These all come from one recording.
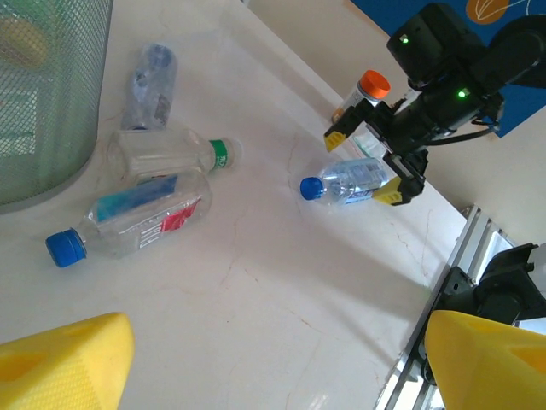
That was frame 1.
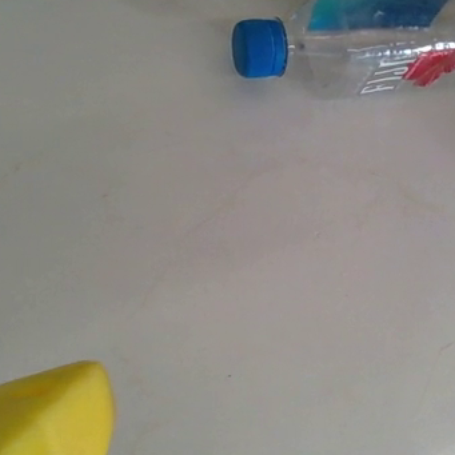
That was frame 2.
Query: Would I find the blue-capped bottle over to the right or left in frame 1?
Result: left
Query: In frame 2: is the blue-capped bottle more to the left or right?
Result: right
